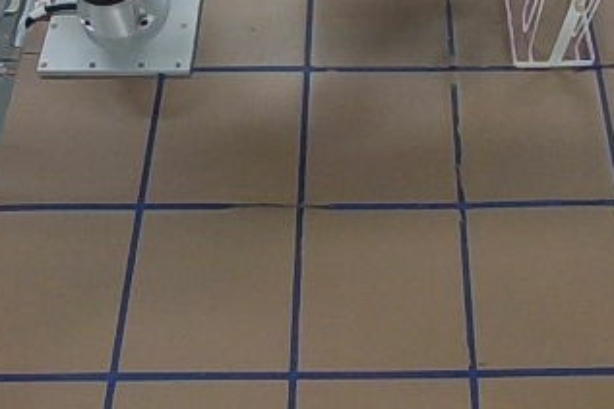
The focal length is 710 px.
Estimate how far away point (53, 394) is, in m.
0.93
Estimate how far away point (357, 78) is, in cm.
117.2
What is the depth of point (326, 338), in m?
0.97
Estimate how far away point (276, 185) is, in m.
1.08
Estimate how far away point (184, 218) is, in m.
1.05
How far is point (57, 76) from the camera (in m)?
1.18
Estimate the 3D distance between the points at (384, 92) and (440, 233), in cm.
25.2
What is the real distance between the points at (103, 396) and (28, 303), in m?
0.18
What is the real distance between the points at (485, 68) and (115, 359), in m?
0.70
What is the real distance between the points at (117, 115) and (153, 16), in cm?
17.5
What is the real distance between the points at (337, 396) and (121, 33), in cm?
66.7
